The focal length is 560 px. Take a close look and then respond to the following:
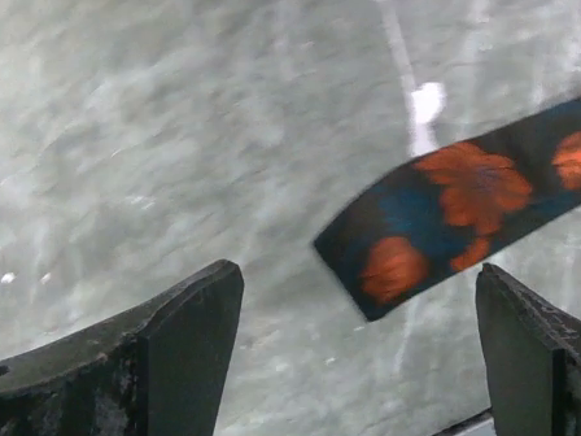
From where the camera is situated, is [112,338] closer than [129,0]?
Yes

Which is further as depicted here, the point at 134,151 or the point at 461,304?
the point at 461,304

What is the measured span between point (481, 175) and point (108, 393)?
0.474 ft

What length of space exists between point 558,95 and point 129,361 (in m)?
0.190

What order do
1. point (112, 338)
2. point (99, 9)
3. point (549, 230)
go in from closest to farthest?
1. point (112, 338)
2. point (99, 9)
3. point (549, 230)

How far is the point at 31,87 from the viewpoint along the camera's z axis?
0.189 meters

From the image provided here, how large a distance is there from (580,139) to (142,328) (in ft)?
0.577

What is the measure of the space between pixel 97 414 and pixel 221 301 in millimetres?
56

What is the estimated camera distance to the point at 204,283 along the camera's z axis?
126 millimetres

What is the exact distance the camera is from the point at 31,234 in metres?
0.195

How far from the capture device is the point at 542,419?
3.26 inches

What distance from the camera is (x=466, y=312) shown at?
21.7 cm

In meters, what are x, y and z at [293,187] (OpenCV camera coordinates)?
(0.002, -0.011, 0.202)

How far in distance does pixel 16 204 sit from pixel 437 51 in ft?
0.500

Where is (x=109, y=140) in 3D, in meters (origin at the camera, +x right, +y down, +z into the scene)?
(-0.058, -0.025, 0.194)

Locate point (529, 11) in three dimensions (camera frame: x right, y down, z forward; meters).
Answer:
(0.092, -0.080, 0.202)

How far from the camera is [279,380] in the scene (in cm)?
21.2

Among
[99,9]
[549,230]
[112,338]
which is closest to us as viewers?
[112,338]

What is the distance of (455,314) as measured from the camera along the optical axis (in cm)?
21.6

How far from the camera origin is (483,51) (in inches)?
7.98

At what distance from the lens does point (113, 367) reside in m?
0.085

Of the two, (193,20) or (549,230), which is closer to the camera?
(193,20)

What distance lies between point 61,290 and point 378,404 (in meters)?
0.121
